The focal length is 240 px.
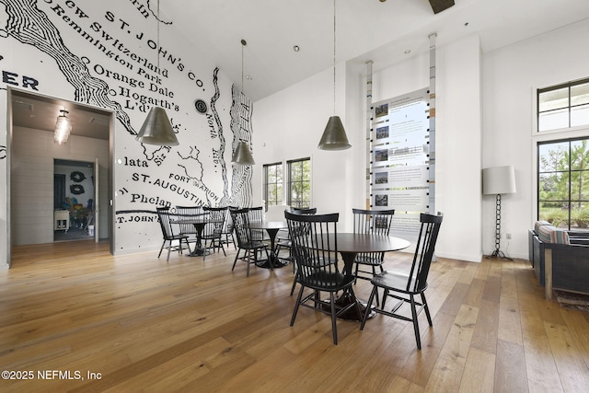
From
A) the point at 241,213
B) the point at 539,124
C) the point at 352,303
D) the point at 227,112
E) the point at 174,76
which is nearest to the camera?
the point at 352,303

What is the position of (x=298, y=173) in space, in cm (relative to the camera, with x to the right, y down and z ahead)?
(11, -60, 623)

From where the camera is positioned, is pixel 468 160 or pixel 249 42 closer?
pixel 468 160

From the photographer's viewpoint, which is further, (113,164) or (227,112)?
(227,112)

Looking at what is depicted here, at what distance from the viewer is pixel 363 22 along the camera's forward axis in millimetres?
4359

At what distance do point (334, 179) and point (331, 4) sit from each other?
10.7 feet

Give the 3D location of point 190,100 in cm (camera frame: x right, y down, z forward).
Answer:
(-251, -230, 574)

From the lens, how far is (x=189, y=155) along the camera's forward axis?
225 inches

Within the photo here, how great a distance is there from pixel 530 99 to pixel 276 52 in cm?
504

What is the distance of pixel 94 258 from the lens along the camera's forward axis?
14.8 ft

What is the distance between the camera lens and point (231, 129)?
6.64m

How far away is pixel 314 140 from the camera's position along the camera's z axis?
5801 mm

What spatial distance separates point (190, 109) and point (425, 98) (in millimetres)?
5223

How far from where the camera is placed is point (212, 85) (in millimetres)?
6199

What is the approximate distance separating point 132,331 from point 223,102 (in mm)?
5808

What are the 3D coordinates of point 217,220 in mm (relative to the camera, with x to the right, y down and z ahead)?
(-1555, 484, 4828)

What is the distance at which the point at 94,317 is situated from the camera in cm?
223

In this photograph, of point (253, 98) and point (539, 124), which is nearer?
point (539, 124)

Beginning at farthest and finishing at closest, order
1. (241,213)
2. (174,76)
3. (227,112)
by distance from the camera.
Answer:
(227,112) → (174,76) → (241,213)

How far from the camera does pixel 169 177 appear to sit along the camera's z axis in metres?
5.39

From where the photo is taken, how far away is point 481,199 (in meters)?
4.45

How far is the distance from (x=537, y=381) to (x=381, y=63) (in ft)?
18.2

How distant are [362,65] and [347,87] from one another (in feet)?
2.06
